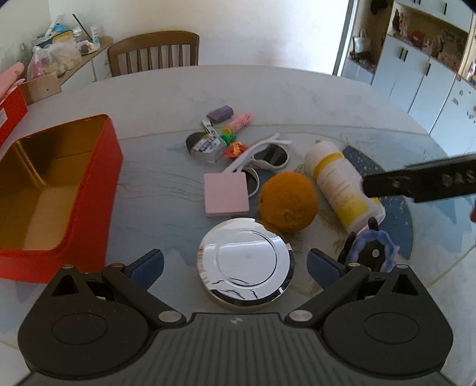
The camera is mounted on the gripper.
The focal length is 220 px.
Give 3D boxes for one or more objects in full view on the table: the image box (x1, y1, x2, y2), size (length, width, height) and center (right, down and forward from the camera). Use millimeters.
- orange fruit: [258, 172, 318, 233], [46, 44, 48], [41, 16, 193] mm

